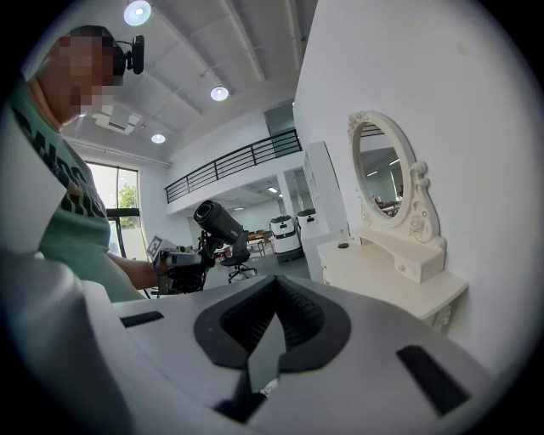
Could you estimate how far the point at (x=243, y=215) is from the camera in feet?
19.1 ft
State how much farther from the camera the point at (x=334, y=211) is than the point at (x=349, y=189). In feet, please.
1.1 ft
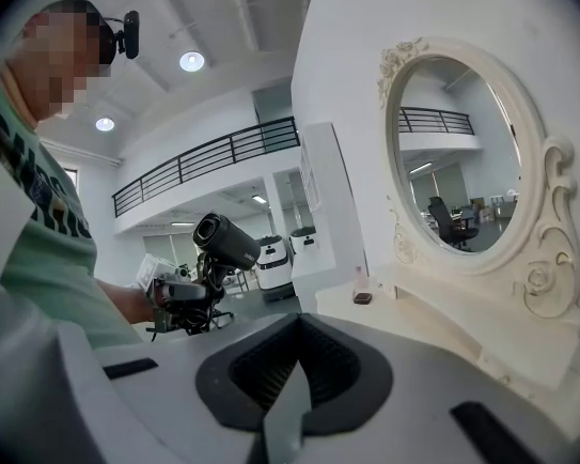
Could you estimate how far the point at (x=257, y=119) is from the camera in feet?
11.2 ft
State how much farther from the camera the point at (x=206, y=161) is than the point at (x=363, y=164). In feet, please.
8.7 ft
